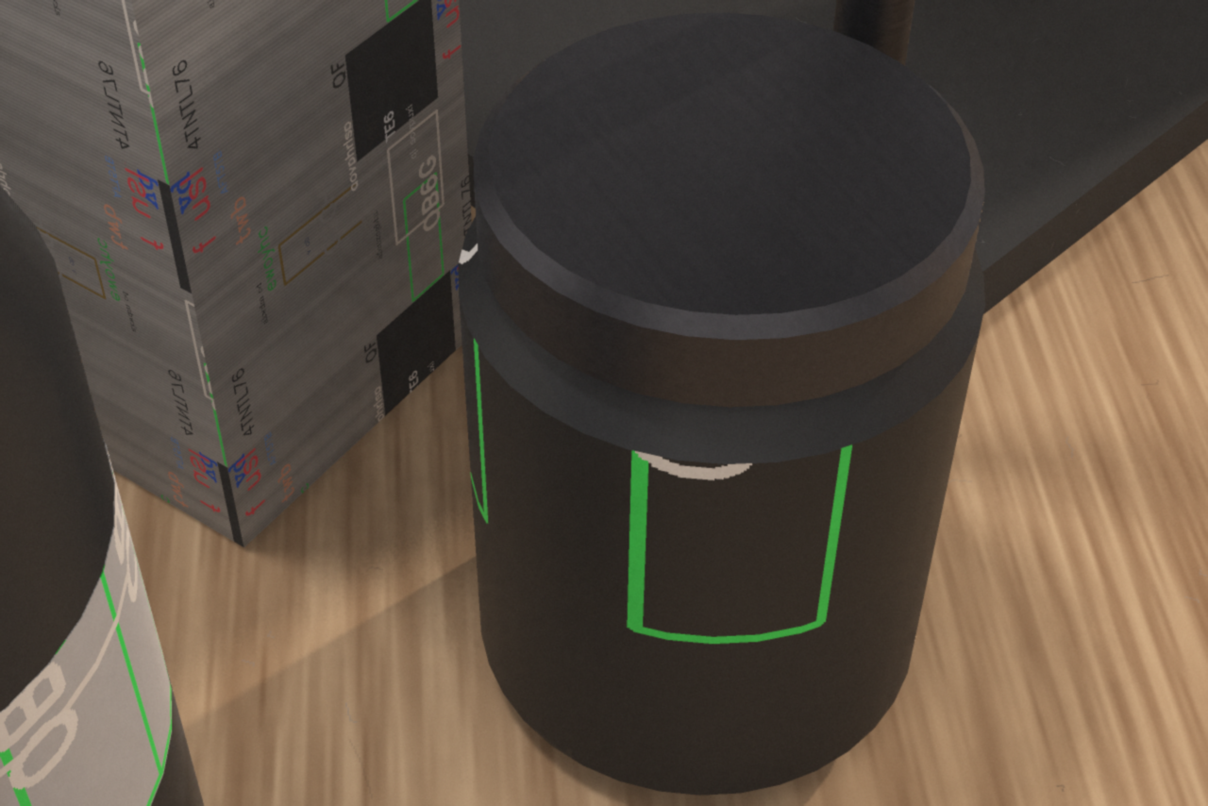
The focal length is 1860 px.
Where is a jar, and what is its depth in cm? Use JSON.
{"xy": [713, 391], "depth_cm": 21.8}
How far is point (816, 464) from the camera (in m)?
0.225
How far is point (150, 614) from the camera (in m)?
0.186
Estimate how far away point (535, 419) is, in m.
0.231
